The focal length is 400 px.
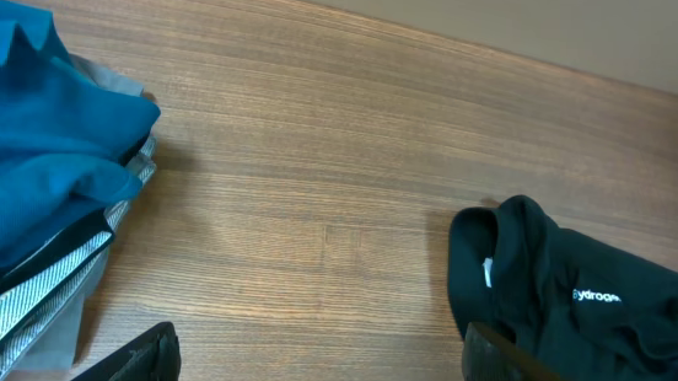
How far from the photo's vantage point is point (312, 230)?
0.402 meters

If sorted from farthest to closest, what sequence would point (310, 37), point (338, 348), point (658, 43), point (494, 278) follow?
point (658, 43)
point (310, 37)
point (494, 278)
point (338, 348)

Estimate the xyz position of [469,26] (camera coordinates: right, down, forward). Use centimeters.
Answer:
(16.9, -21.2, 52.6)

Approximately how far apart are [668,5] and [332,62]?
0.397m

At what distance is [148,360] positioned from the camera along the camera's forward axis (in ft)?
0.251

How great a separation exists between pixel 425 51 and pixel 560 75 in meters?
0.212

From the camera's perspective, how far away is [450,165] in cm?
47.5

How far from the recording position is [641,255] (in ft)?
1.686

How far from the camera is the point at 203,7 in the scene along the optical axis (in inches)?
17.81

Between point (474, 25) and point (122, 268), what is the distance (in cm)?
49.6

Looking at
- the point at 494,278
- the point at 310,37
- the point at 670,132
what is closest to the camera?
the point at 494,278

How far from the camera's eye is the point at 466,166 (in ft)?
1.580

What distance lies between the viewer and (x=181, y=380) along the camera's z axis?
1.070 ft

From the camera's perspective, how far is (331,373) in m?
0.362

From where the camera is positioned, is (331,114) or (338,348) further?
(331,114)

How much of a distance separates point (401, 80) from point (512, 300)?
28.4 centimetres

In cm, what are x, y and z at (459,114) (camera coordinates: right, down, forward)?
(15.0, -9.4, 50.5)

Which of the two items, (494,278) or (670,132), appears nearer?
(494,278)

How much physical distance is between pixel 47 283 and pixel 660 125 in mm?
774

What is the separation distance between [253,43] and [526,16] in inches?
13.24

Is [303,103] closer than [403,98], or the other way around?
[303,103]

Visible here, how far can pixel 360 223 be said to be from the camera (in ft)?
1.377

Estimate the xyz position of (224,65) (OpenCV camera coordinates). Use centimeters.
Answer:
(-12.6, -13.6, 43.6)
